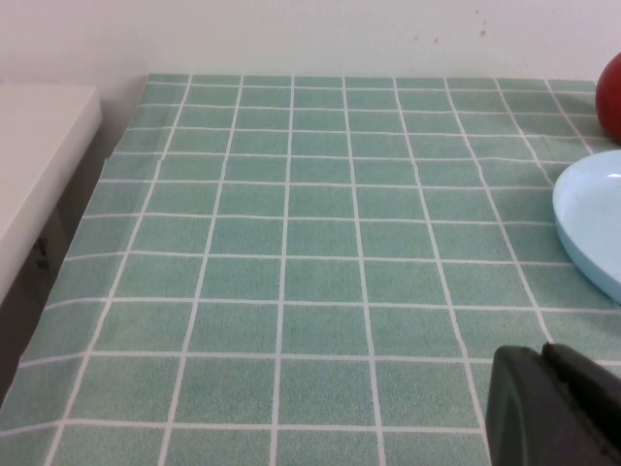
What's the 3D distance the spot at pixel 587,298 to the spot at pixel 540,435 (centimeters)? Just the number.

29.7

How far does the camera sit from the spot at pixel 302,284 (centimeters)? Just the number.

35.1

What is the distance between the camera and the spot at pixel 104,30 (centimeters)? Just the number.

55.3

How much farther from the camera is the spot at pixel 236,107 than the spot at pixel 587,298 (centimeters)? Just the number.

18.3

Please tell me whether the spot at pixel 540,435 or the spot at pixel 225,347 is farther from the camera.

spot at pixel 225,347

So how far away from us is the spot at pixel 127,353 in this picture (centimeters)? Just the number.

30.5

